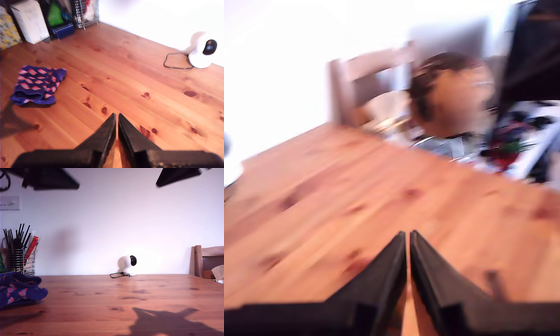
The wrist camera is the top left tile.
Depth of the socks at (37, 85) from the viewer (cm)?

approx. 47.4 centimetres

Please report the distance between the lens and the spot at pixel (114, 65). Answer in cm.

approx. 60.3 centimetres

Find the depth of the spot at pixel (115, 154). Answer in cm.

approx. 37.6 centimetres

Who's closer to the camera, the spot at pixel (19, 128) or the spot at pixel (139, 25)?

the spot at pixel (19, 128)

